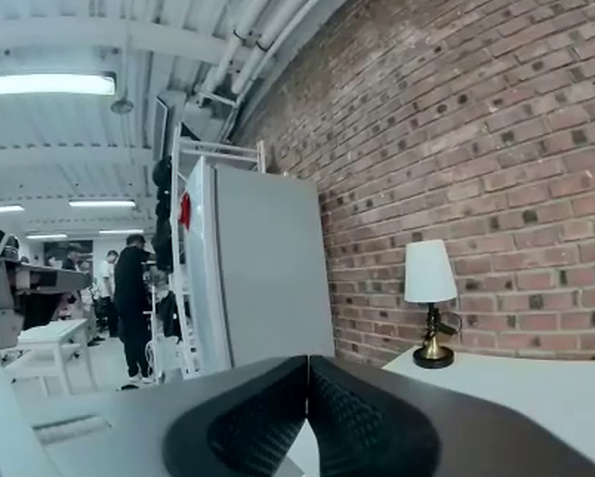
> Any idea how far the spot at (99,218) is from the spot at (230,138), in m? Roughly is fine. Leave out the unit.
4.00
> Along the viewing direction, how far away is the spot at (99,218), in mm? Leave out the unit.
3986
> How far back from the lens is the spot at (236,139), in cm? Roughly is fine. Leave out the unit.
226
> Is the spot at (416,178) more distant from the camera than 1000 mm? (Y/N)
N.
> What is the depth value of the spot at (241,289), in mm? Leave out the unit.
779
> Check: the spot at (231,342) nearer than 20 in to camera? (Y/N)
N.
